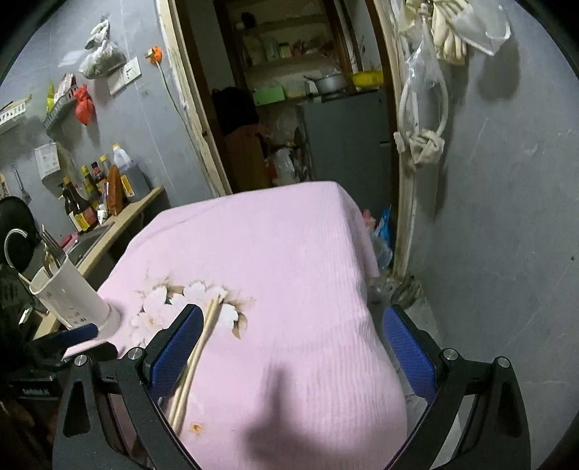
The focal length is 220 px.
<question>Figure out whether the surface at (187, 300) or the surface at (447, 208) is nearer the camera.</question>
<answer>The surface at (187, 300).</answer>
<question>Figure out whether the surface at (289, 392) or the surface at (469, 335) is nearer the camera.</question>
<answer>The surface at (289, 392).</answer>
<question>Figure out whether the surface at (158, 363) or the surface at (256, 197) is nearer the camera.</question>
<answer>The surface at (158, 363).</answer>
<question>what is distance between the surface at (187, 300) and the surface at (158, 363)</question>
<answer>21.8 centimetres.</answer>
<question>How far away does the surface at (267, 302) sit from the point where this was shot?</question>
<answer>24.1 centimetres.</answer>
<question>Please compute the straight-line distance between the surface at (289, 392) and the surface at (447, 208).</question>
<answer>79.9 centimetres.</answer>
